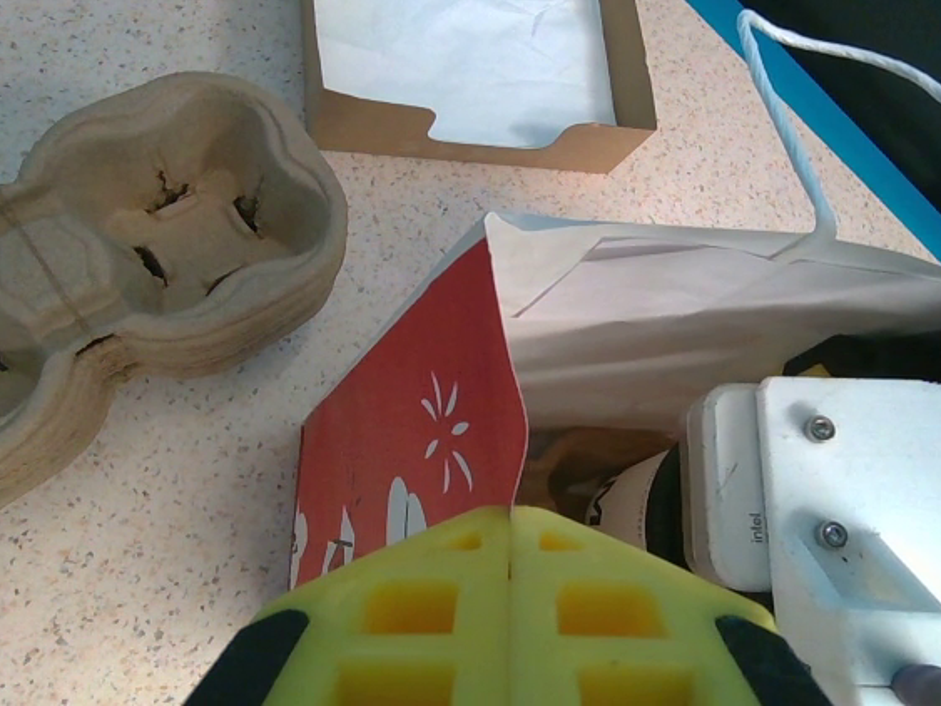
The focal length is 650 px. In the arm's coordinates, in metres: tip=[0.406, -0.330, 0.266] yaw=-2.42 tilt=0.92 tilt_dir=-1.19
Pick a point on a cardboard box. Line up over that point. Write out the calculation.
Cardboard box: at (343, 121)
Going straight down, the gripper lands at: (302, 550)
Gap right in the image ≈ -0.009 m, after correcting for the viewing angle (in raw pixels, the point is right of the landing spot)
Gap up in the image ≈ 0.214 m
Image right, in the arm's axes = (cos(yaw), sin(yaw)) = (cos(-2.42), sin(-2.42)) = (-0.751, -0.661)
Image up, in the arm's axes = (-sin(yaw), cos(yaw)) = (0.661, -0.751)
Move = gap right × image right + gap up × image up = -0.009 × (-0.751, -0.661) + 0.214 × (0.661, -0.751) = (0.148, -0.155) m
Goal = tip + move = (0.406, -0.330) + (0.148, -0.155) = (0.554, -0.485) m
Length of the move = √(0.148² + (-0.155)²) = 0.214 m
Lined up already (within 0.02 m)? 0.214 ≥ 0.02, so no
